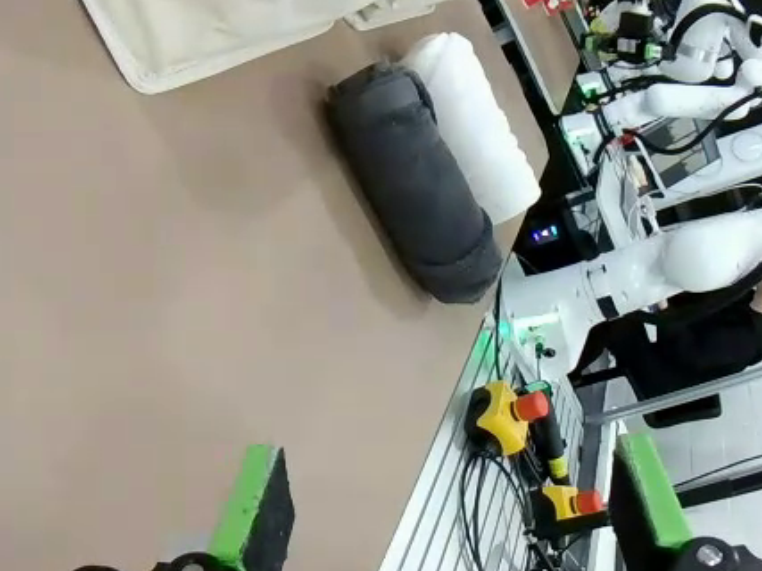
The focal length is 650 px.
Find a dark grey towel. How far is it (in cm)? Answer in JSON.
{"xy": [381, 107], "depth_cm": 47.4}
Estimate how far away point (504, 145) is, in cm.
66.4
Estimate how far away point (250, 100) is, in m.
0.421
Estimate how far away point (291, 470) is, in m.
0.352
